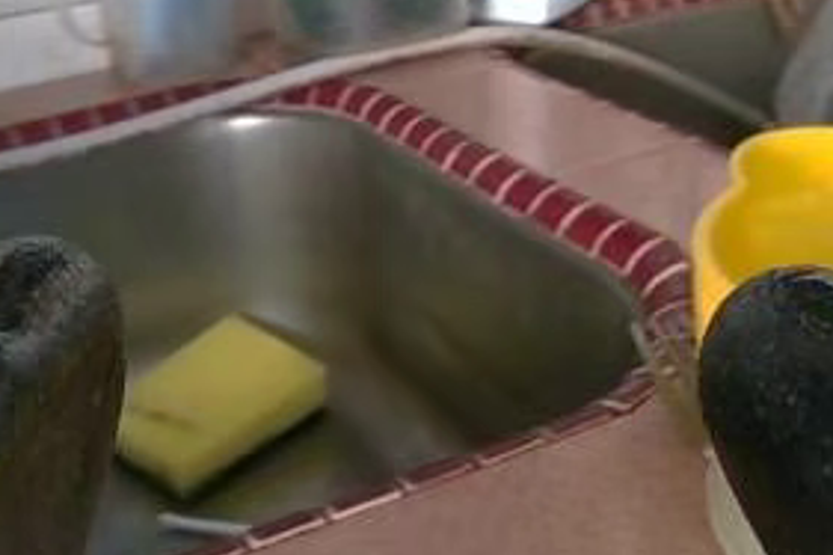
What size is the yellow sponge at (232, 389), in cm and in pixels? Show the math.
True span ~ 9.4 cm
Edges: (129, 459), (294, 349)
Apparent span = sqrt((294 - 129)**2 + (459 - 349)**2) = 198 px
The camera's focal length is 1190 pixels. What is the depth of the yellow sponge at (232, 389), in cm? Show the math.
Distance = focal length * true span / apparent span = 1190 * 9.4 / 198 = 56.5 cm
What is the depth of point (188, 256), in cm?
58.0
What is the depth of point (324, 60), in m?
0.568
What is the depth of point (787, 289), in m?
0.097
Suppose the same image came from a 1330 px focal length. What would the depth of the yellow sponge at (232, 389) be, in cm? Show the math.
Distance = focal length * true span / apparent span = 1330 * 9.4 / 198 = 63.1 cm
